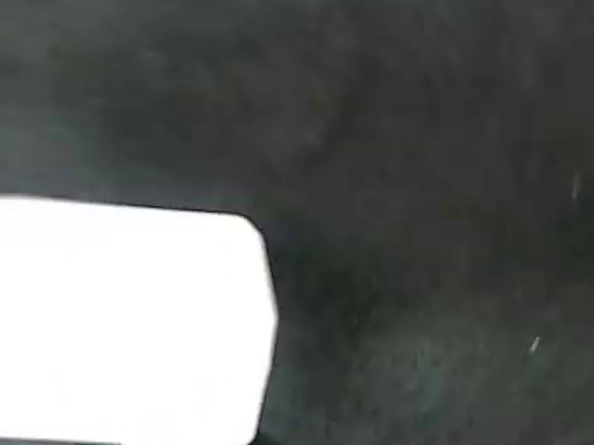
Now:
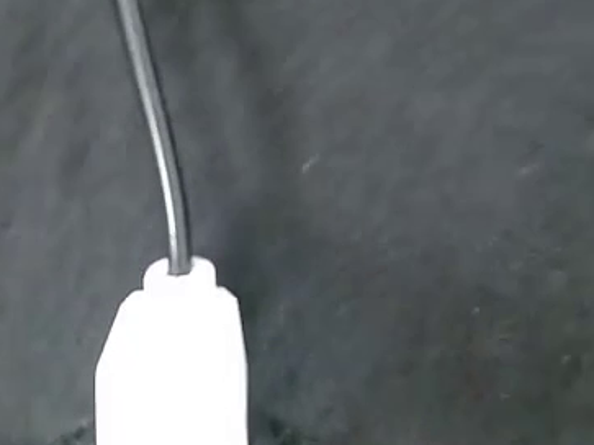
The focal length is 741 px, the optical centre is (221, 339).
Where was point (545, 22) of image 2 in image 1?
out of view
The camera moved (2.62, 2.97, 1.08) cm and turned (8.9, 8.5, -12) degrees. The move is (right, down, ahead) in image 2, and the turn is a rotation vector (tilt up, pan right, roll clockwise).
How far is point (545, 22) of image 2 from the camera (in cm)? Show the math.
Same point in image 1: out of view, so can't triangulate
Estimated depth: about 11.1 cm
